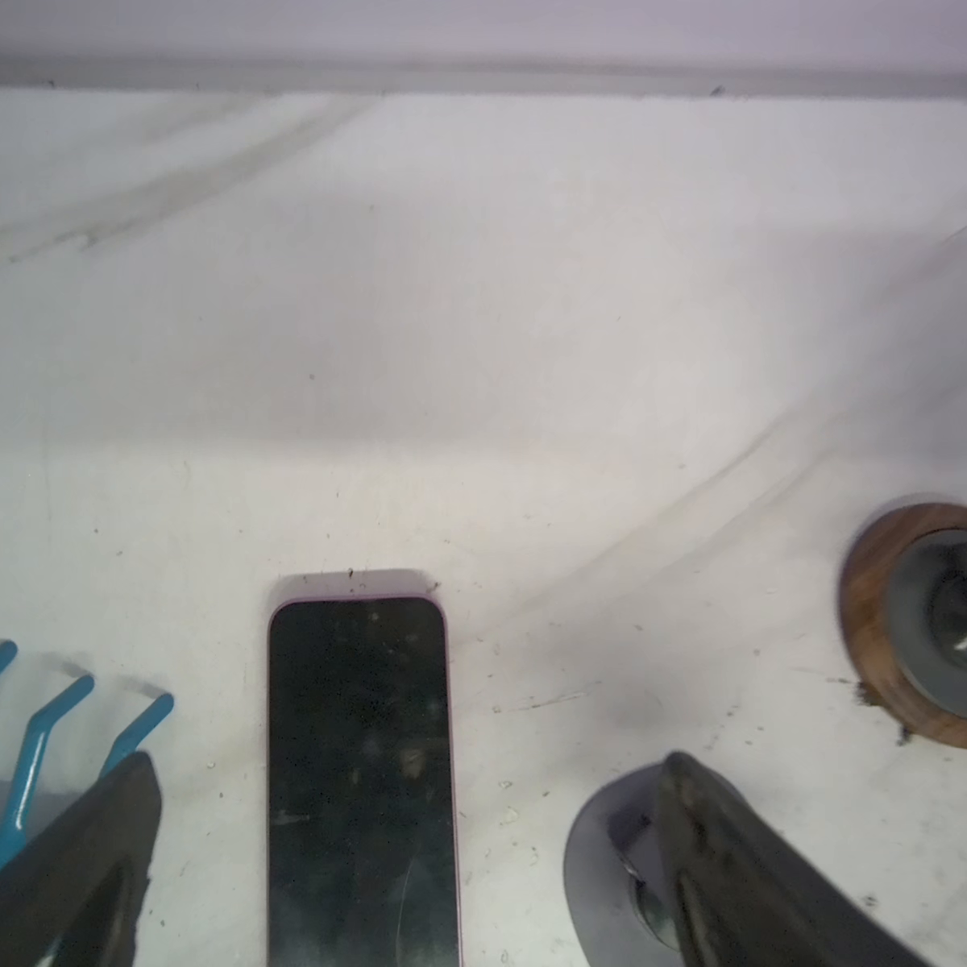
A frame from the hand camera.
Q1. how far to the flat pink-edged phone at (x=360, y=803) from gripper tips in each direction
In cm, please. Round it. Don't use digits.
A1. left: two centimetres, then down: eleven centimetres, then forward: seven centimetres

